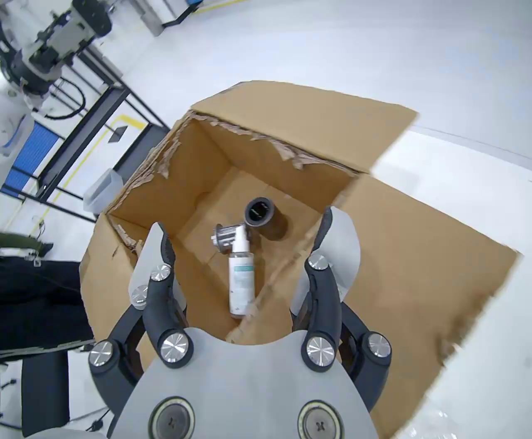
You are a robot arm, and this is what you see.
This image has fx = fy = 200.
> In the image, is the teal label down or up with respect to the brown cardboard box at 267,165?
down
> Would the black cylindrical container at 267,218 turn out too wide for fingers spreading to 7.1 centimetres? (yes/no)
no
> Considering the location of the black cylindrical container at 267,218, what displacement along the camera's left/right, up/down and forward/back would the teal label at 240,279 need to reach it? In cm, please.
right by 3.9 centimetres; up by 9.3 centimetres; back by 0.9 centimetres
